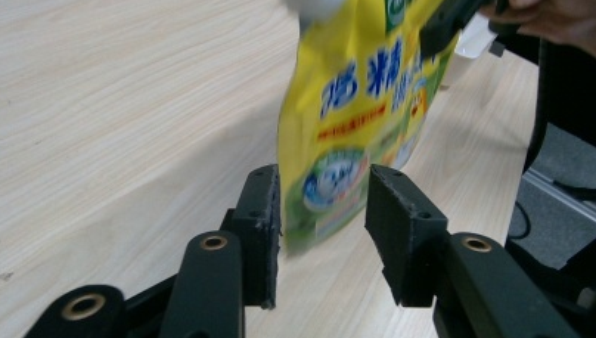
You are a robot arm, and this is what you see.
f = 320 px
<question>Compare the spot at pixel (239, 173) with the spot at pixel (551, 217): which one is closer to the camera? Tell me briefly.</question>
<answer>That would be the spot at pixel (239, 173).</answer>
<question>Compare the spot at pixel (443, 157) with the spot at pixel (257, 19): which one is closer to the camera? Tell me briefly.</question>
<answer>That would be the spot at pixel (443, 157).</answer>
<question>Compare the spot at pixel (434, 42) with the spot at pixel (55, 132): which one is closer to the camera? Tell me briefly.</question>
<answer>That would be the spot at pixel (434, 42).</answer>
